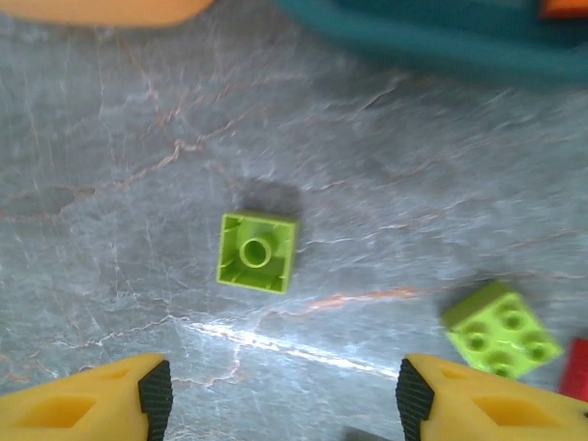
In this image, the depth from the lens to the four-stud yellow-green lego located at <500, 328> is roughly 15.2 centimeters.
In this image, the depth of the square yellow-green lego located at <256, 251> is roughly 17.1 centimeters.
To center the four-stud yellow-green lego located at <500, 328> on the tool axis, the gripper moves 8.8 centimeters to the right and 3.0 centimeters down.
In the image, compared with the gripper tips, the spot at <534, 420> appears lower.
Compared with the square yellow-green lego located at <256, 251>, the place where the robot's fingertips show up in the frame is lower.
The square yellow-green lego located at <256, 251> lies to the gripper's left.
